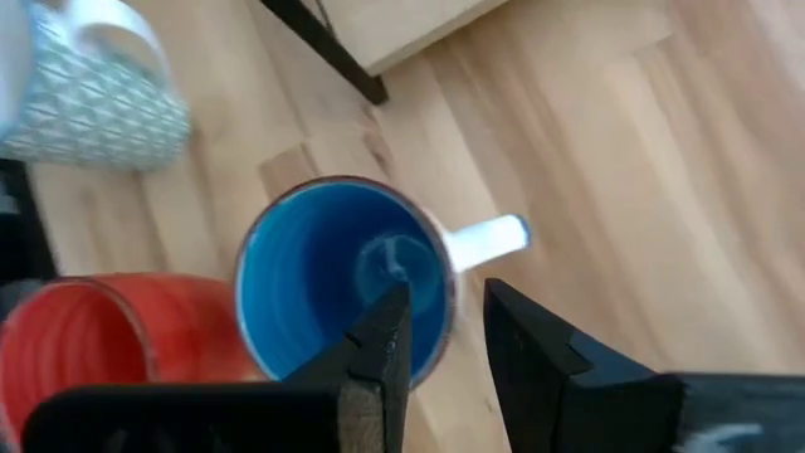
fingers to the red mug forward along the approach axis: 9.6 centimetres.
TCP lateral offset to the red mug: 17.5 centimetres to the left.
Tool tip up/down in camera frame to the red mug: Down.
